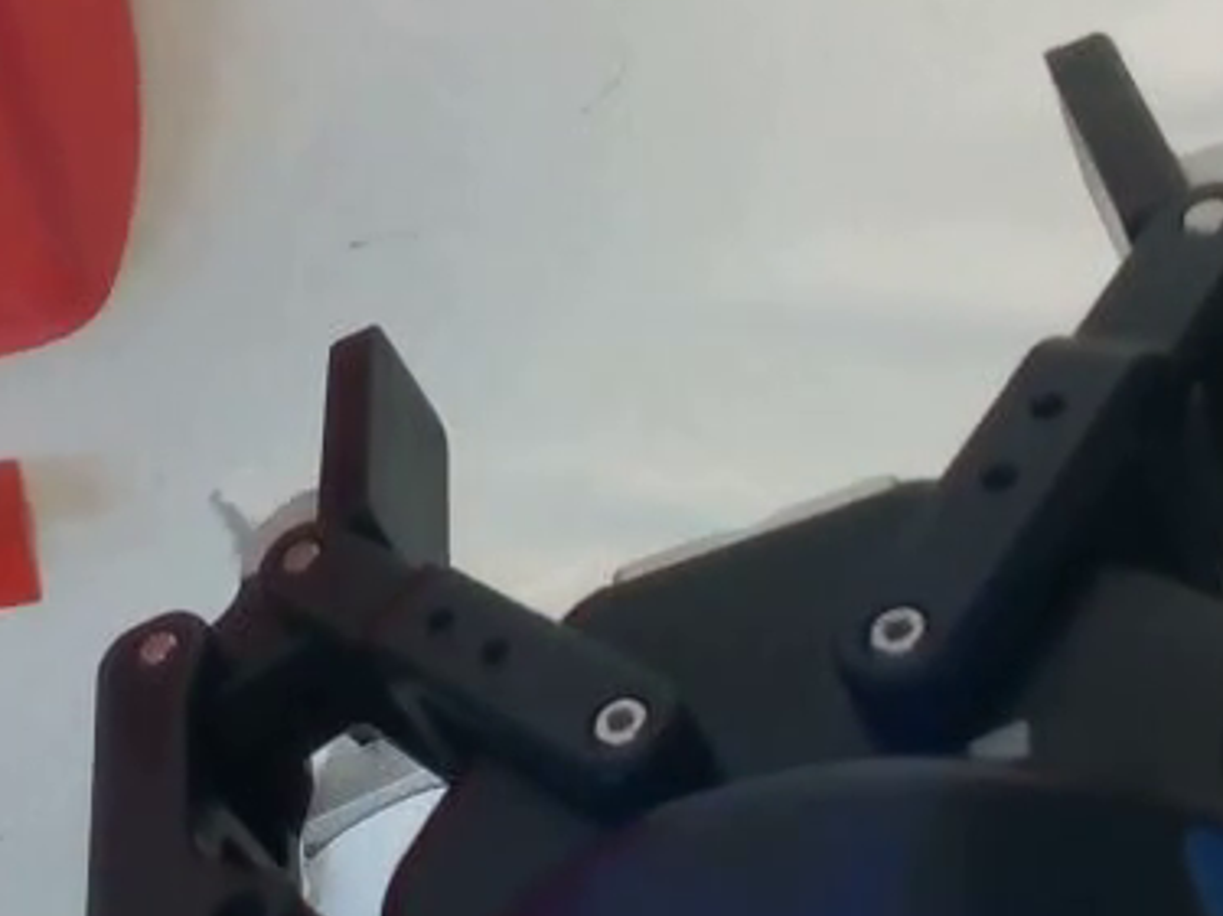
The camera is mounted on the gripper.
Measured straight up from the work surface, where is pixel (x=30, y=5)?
0.029 m

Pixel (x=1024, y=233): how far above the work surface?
0.000 m

